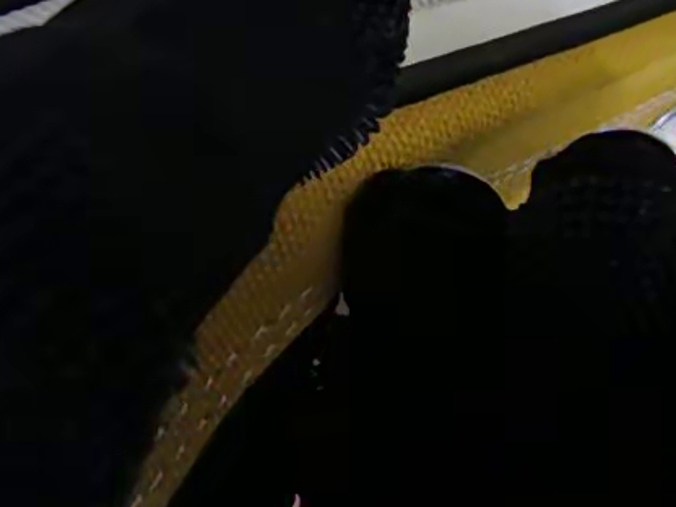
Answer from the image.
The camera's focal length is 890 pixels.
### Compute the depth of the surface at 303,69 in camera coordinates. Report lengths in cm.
7.8 centimeters from the camera.

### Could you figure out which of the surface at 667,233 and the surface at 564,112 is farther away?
The surface at 564,112, I'd say.

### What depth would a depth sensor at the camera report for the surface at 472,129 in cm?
About 13.1 centimeters.

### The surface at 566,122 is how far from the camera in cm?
It's 13.4 centimeters away.

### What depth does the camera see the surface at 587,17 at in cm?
About 13.0 centimeters.

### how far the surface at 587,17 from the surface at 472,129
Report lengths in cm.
About 2.4 centimeters.

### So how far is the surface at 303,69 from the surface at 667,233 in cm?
About 5.1 centimeters, straight-line.

